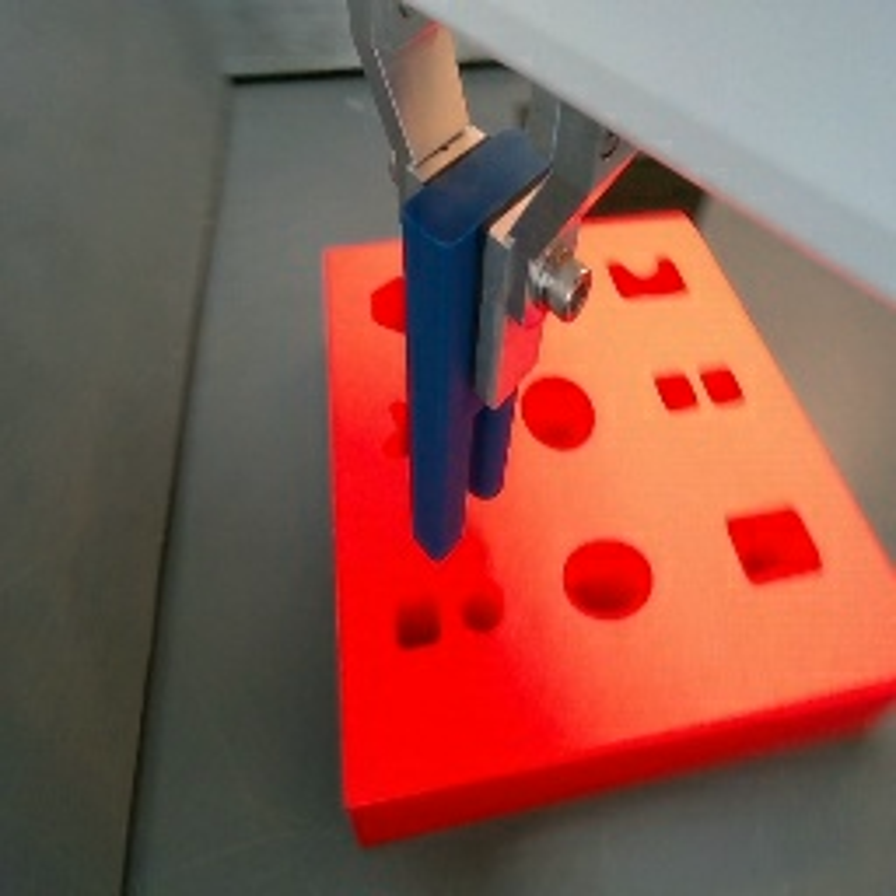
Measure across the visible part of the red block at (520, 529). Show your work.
True size ≈ 22.6 cm
Edges: (338, 547), (850, 497)
Size in the image = √((850 - 338)² + (547 - 497)²) = 514 px
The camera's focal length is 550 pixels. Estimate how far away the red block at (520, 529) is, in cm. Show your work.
Depth = focal length × true size / size in the image = 550 × 22.6 / 514 = 24.2 cm
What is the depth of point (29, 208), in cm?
28.2
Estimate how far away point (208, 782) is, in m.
0.227
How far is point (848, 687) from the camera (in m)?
0.202
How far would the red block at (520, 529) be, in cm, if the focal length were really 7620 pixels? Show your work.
Depth = focal length × true size / size in the image = 7620 × 22.6 / 514 = 335.0 cm
